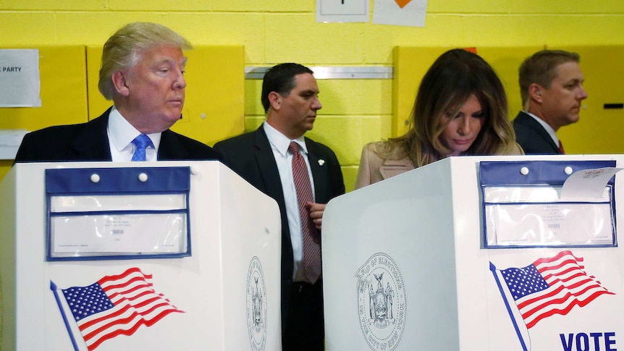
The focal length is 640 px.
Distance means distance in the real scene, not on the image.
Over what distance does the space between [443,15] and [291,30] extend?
2.43ft

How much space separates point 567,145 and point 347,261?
7.03 ft

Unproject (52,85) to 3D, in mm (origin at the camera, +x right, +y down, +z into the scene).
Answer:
(-1172, -409, 2910)

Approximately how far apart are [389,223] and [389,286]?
116 millimetres

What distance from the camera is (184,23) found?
9.91 ft

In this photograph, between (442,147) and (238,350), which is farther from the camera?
(442,147)

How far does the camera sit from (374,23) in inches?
121

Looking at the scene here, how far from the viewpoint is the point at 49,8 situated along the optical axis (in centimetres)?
298

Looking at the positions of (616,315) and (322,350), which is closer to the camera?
(616,315)

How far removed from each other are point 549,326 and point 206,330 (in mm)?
550

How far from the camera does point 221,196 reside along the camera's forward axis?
3.50 feet

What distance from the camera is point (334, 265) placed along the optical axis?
146 centimetres

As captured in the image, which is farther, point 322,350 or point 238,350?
point 322,350

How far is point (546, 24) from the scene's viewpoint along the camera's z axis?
3148 mm

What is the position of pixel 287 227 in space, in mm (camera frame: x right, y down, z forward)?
(-99, 212, 2619)

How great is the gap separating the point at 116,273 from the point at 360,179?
1036 mm

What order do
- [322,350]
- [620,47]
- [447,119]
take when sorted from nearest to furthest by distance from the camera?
[447,119], [322,350], [620,47]

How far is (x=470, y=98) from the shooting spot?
1.80 metres

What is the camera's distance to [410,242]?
1.14 metres

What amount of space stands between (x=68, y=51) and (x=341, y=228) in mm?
1989

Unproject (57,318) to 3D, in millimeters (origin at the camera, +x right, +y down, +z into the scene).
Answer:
(-406, 229, 1028)

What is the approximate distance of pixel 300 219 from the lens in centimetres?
271

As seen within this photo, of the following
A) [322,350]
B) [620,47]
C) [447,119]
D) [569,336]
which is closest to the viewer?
[569,336]
